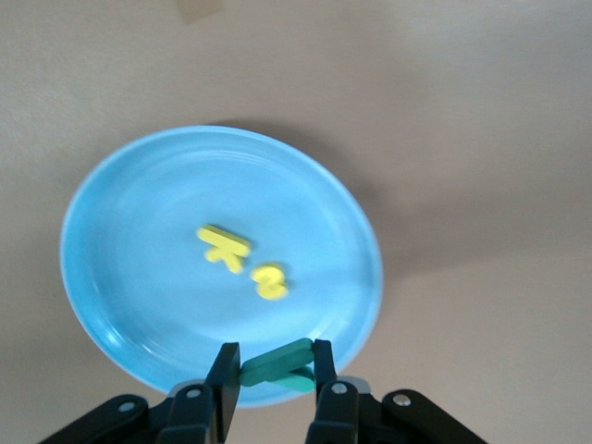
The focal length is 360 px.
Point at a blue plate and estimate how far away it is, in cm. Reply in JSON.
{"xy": [159, 307], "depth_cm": 25.0}
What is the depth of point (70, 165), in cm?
22.1
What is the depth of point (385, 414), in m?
0.107
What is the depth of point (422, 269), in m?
0.244
